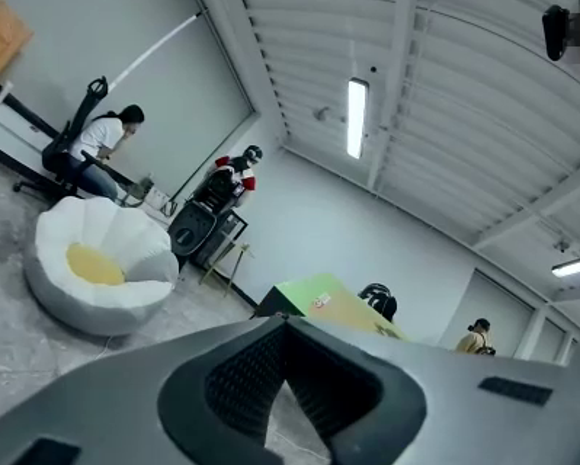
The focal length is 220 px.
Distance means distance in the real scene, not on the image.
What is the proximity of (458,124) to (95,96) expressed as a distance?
300.8 centimetres

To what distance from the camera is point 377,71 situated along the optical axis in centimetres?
161.9

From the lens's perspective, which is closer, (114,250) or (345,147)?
(114,250)

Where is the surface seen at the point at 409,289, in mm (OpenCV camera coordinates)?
(1626, 805, 2783)

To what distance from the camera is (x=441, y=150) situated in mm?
1905

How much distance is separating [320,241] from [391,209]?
120.0 cm

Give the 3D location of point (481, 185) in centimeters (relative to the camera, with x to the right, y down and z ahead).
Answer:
(205.1, -46.2, 188.1)

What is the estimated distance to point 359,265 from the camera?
300.4cm

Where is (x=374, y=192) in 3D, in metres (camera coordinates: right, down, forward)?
(1.276, -0.592, 3.156)

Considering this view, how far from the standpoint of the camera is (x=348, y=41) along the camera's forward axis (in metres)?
1.494

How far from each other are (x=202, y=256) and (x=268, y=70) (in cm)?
275.6

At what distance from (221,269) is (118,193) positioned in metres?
1.620

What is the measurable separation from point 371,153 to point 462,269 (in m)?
2.142

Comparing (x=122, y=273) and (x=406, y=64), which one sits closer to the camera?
(x=122, y=273)

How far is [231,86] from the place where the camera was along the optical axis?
8.168ft

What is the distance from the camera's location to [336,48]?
64.07 inches

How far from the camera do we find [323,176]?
138.51 inches

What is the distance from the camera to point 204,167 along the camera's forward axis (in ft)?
9.477

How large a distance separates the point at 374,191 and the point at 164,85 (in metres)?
3.064

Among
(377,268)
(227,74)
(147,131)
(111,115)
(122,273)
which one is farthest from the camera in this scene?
(377,268)

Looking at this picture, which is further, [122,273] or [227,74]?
[227,74]

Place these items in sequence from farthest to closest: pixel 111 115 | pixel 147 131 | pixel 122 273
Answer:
pixel 147 131 → pixel 111 115 → pixel 122 273

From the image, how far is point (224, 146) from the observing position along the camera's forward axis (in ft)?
9.614
